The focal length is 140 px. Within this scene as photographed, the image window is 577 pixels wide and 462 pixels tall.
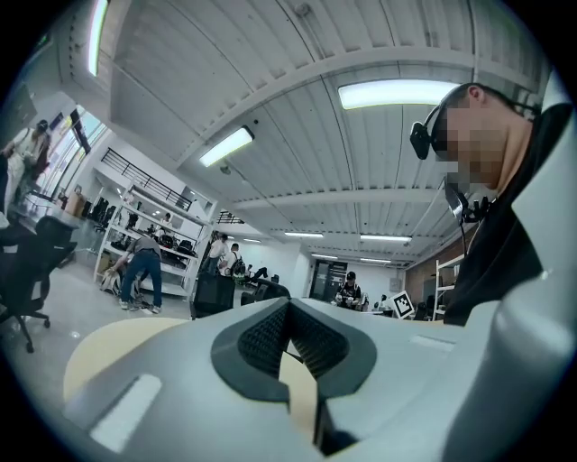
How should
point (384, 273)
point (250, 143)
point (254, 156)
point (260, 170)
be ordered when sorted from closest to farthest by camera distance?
point (250, 143), point (254, 156), point (260, 170), point (384, 273)

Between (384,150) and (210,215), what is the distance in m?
4.03

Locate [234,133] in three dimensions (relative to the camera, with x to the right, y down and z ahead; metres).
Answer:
(-0.613, -1.128, 1.327)

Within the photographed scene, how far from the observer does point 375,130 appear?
47.12 inches

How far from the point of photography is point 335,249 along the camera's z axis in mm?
5154

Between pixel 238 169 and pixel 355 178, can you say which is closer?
pixel 355 178

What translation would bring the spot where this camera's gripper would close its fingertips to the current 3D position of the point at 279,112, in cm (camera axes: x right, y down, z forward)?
(-11.0, -147.3, 121.0)

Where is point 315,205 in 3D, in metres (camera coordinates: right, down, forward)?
(0.645, -0.596, 3.108)

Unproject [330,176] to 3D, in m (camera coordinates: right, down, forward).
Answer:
(0.726, -0.921, 2.152)

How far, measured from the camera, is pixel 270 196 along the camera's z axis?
3.26 meters

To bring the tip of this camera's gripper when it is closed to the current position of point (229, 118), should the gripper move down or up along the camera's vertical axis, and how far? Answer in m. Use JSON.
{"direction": "up", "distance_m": 1.412}

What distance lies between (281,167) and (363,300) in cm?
453.7

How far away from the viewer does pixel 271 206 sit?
335.7 cm

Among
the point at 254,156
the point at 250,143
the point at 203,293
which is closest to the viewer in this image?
the point at 203,293

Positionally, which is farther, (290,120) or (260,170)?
(260,170)

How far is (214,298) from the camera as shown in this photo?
4.639 feet

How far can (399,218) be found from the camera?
2.58 m

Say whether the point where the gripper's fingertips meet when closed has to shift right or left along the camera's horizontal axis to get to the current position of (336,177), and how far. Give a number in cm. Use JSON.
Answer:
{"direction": "right", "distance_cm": 82.2}

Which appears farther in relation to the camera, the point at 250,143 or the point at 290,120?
the point at 250,143

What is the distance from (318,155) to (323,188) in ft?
2.49

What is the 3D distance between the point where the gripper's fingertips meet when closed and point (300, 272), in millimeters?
5108

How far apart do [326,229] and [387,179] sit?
8.739 ft

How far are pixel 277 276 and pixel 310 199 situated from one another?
3.37 m

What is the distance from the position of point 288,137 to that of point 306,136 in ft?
0.78

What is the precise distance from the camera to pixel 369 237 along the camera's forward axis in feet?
9.78

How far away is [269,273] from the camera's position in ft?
16.89

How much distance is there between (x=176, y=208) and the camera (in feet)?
8.04
